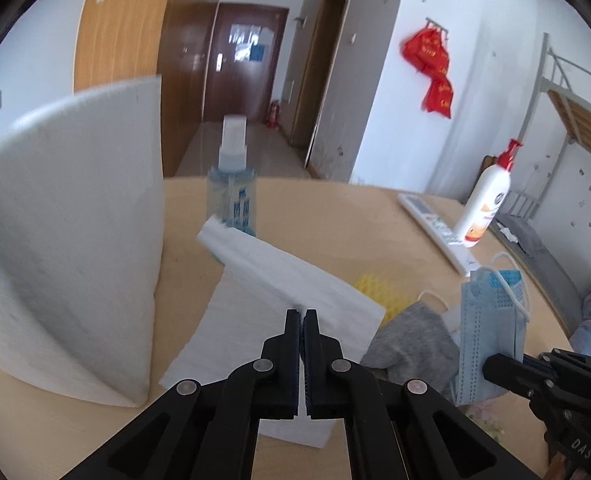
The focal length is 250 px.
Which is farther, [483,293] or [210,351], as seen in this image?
[210,351]

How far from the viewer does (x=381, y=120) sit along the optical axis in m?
1.344

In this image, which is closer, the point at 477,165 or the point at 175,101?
the point at 175,101

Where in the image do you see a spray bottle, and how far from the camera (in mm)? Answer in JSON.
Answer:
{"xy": [233, 199], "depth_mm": 188}

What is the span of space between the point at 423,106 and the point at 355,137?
54.7cm

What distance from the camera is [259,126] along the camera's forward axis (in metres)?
3.501

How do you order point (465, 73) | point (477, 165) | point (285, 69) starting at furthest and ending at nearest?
point (285, 69), point (477, 165), point (465, 73)

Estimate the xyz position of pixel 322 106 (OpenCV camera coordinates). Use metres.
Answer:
(0.234, -1.197, 1.964)

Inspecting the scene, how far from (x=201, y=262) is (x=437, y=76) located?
1.663 m

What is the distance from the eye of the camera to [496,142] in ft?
5.226

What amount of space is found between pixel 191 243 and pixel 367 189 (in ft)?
1.004

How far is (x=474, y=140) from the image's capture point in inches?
60.90

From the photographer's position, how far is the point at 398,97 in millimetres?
1248

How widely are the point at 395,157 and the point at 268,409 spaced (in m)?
1.756

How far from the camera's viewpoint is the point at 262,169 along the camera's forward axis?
2.196 metres

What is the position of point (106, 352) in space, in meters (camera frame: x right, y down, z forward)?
(-0.083, 0.047, 0.075)

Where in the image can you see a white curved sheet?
[71,235]

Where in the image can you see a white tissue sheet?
(282, 271)

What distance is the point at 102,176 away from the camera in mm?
80

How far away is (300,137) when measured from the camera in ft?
9.086
